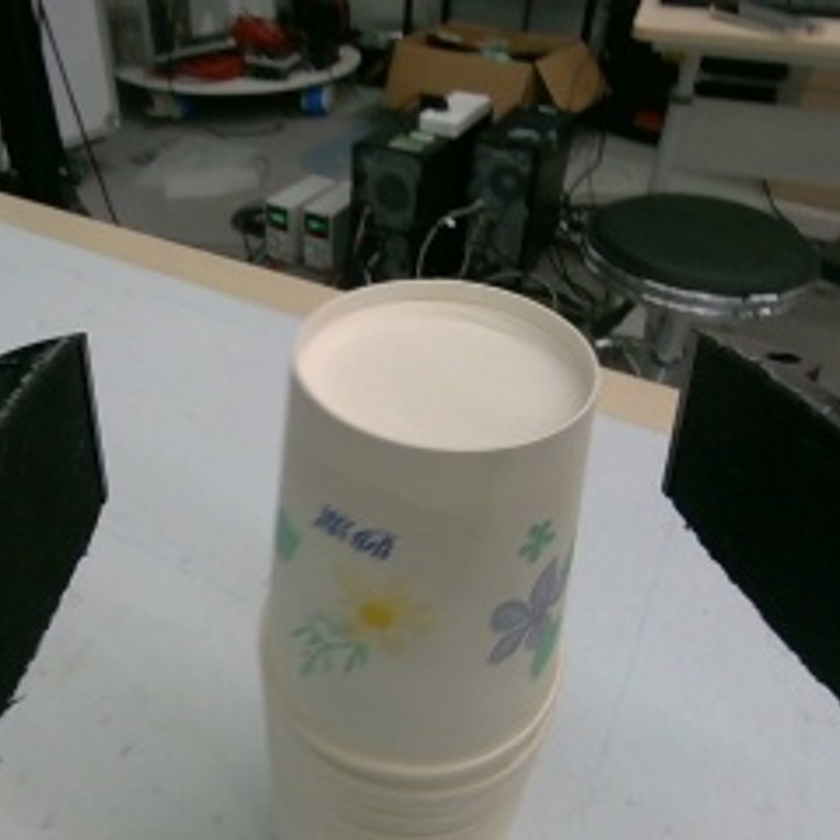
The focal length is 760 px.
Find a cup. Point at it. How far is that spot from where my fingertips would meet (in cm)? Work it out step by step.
Where the fingertips would meet: pixel (385, 463), depth ≈ 11.2 cm
Cup: pixel (446, 372), depth ≈ 14.5 cm
Forward = object depth - fingertip depth = 14.5 - 11.2 = 3.3 cm
Right of the fingertips ≈ 1.4 cm
Down from the fingertips ≈ -1.5 cm
Total distance = √(forward² + right² + down²) = √(3.3² + 1.4² + (-1.5)²) = 3.9 cm
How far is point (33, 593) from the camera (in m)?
0.09
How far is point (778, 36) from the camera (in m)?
1.09
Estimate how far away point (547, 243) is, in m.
1.95
